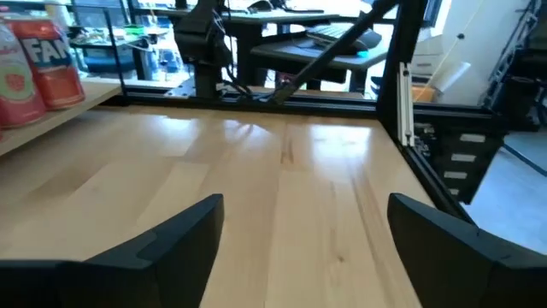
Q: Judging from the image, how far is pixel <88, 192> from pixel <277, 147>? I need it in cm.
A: roughly 25.6 centimeters
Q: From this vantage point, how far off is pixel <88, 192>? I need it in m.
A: roughly 0.321 meters
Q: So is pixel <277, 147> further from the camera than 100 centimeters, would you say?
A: no
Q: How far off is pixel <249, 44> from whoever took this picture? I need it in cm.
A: roughly 86.2 centimeters
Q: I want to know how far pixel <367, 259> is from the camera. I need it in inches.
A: roughly 10.0 inches
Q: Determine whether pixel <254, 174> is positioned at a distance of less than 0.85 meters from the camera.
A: yes
